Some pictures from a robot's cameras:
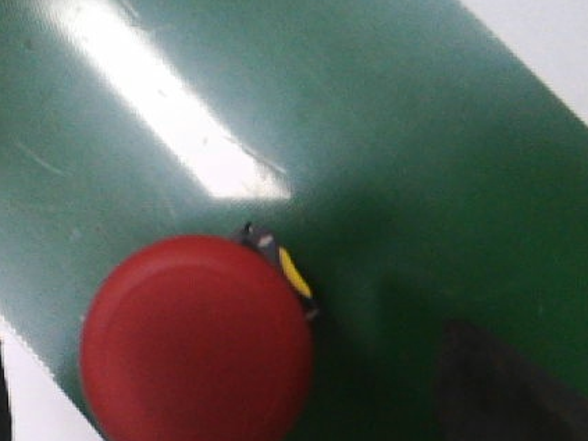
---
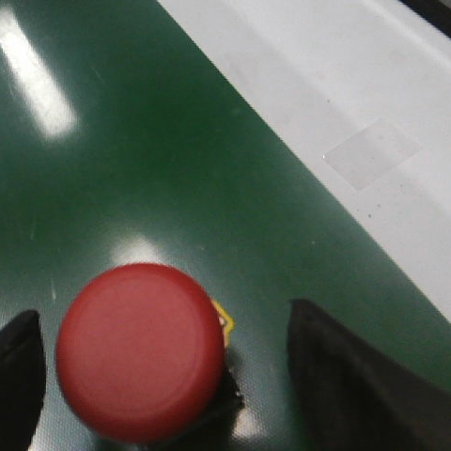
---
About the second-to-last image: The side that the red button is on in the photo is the left.
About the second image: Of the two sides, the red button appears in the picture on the left.
